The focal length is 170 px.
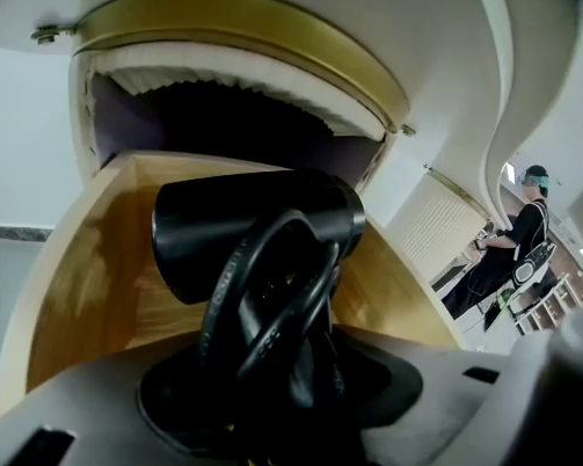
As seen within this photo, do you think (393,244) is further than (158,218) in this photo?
Yes

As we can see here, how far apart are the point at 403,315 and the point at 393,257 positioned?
0.160ft

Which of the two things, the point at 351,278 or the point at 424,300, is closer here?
the point at 424,300

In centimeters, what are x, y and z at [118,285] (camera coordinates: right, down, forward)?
(-12.2, 3.6, 8.8)

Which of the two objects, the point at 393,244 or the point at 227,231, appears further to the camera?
the point at 393,244

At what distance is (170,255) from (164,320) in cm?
8.4

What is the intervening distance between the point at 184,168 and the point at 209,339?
0.145 metres

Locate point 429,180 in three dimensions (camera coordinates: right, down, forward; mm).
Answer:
(458, -179, 496)

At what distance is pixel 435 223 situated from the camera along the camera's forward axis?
49.4 cm

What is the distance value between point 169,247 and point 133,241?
8.2cm

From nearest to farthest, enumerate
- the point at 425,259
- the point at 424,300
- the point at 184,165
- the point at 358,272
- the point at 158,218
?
the point at 158,218
the point at 424,300
the point at 184,165
the point at 358,272
the point at 425,259

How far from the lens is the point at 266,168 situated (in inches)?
6.77

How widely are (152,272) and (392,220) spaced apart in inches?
29.00

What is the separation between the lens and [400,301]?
0.412 feet

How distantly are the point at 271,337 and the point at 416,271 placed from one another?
12.5 cm

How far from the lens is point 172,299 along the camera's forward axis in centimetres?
13.5

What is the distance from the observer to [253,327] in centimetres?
7.0

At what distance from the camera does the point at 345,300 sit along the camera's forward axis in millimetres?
177

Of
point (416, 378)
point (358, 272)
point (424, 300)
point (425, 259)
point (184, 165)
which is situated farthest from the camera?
point (425, 259)

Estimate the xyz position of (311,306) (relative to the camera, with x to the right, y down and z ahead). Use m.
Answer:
(0.009, 0.031, 0.070)

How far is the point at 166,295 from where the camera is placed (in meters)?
0.136

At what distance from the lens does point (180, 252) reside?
0.087 metres

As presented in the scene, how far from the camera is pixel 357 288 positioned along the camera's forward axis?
166mm
